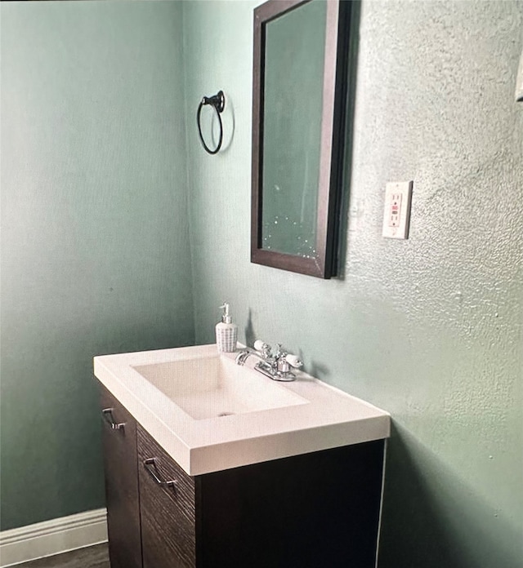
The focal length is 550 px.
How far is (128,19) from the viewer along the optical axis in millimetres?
1273

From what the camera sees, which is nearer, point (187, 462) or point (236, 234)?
point (187, 462)

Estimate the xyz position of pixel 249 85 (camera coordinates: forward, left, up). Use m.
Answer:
(1.66, 0.04, 0.60)

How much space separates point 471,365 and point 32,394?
5.15ft

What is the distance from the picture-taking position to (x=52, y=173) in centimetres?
186

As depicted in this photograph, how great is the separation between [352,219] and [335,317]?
0.25m

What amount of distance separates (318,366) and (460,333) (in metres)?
0.50

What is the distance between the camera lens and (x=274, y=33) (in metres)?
1.50

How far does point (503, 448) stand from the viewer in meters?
0.98

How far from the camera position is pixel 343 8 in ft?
4.08

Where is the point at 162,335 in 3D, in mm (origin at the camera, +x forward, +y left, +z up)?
(2145, 385, -201)

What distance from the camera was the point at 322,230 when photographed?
1355 millimetres

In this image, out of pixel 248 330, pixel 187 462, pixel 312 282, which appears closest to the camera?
pixel 187 462

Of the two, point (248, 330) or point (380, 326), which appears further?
point (248, 330)

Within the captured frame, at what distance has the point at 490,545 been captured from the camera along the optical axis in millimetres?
1022

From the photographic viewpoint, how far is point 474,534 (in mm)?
1054

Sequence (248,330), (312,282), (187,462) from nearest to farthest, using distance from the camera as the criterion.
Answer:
1. (187,462)
2. (312,282)
3. (248,330)

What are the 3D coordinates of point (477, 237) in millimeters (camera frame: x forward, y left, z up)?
(986, -385, 84)

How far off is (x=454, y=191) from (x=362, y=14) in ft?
1.60

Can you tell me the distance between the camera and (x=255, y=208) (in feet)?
5.40

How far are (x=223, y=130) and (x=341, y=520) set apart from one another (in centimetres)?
124

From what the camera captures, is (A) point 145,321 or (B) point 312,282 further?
(A) point 145,321

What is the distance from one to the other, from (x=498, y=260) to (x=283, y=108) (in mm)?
785
